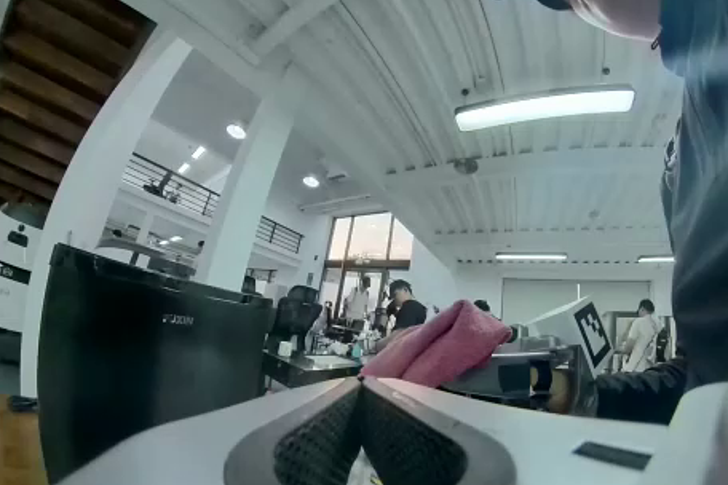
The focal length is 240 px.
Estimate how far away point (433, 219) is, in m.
3.857
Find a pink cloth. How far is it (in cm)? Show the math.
Pixel: (463, 335)
Opposite edges: (419, 325), (451, 379)
Size in pixels = sqrt((451 - 419)**2 + (379 - 325)**2) = 63 px
Real size ~ 4.4 cm
Depth = focal length * real size / size in pixels = 240 * 4.4 / 63 = 16.8 cm
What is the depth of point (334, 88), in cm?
176.4
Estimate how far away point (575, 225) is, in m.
2.914
